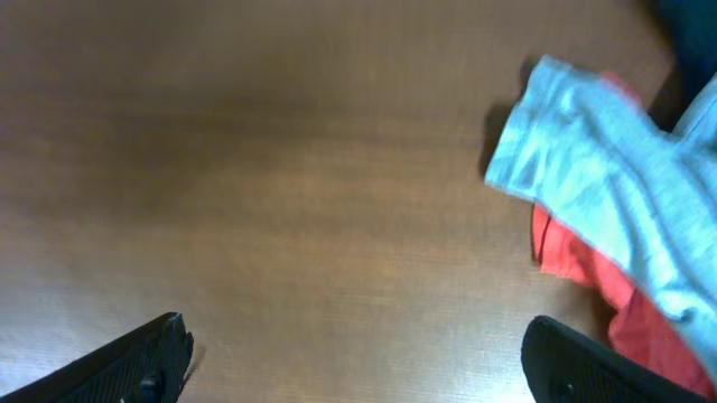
Depth reading at the light blue garment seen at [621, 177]? Tell me briefly.
Around 22.3 cm.
Gripper needs to go left or right to reach the light blue garment? Tell me briefly.
Should be right.
